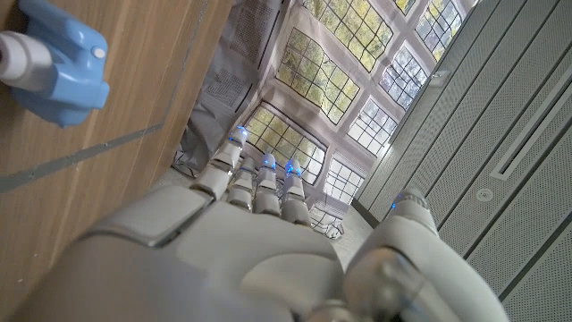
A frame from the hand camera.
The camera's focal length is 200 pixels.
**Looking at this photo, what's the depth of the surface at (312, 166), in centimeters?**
81 centimeters or so.

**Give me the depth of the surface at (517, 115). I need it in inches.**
About 45 inches.

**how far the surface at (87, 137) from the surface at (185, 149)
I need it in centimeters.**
I'd say 55 centimeters.

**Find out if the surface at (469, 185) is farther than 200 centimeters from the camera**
No.

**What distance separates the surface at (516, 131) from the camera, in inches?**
It's roughly 44 inches from the lens.

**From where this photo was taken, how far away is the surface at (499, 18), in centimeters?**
The surface at (499, 18) sits about 146 centimeters away.

